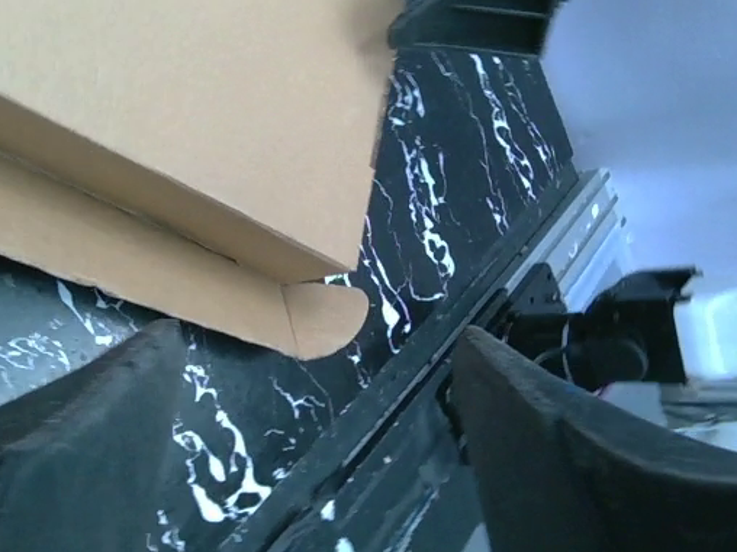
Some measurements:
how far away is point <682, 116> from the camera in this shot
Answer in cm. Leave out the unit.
63.6
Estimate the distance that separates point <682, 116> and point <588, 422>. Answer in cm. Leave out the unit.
64.0
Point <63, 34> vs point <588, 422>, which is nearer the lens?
point <588, 422>
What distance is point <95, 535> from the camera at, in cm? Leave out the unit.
9.1
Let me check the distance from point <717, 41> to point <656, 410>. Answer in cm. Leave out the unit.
41.7
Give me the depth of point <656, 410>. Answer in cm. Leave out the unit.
76.7
